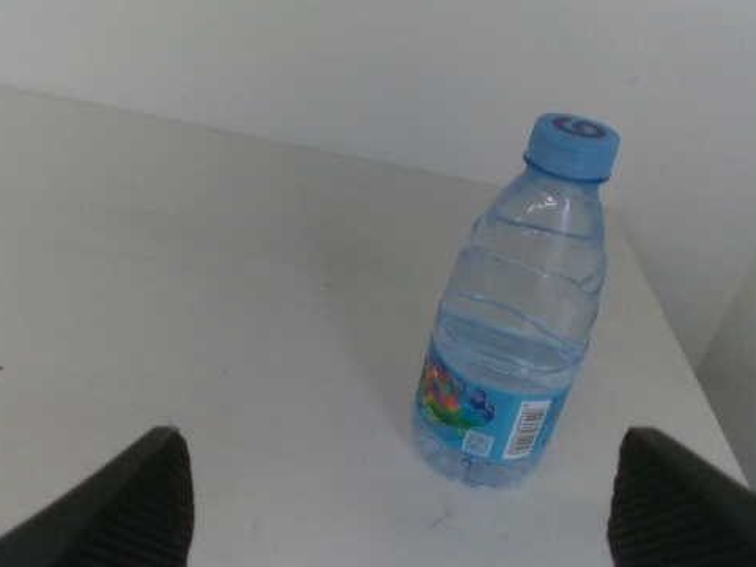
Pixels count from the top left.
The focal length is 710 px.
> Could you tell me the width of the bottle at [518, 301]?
5.8 centimeters.
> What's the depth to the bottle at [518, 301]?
26.7 centimeters.
